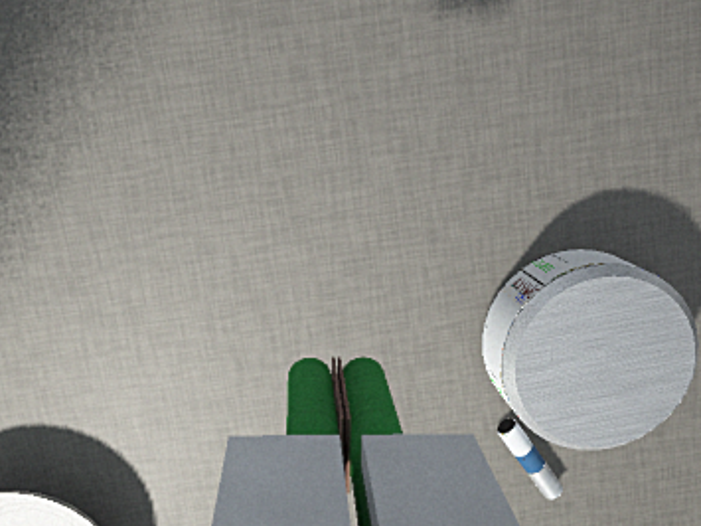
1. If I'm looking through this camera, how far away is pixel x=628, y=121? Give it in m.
Around 0.292 m.
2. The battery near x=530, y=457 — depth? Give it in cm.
31.8 cm.
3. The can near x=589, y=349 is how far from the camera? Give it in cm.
About 27.9 cm.
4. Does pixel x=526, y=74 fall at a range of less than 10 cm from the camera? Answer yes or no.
no
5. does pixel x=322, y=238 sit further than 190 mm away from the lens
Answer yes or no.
yes
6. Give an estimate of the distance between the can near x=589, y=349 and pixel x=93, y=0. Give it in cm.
Around 25.5 cm.
